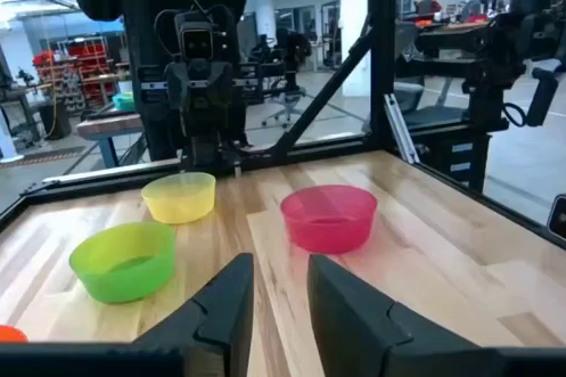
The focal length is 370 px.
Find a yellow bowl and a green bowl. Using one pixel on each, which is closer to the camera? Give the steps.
Yellow bowl: at (188, 197), depth ~ 55.0 cm
Green bowl: at (132, 273), depth ~ 38.0 cm
Depths: 38.0 < 55.0
Closer to the camera: green bowl
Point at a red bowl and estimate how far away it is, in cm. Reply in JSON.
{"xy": [327, 211], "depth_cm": 51.8}
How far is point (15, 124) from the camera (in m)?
5.190
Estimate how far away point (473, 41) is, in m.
0.717
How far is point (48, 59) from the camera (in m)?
4.826
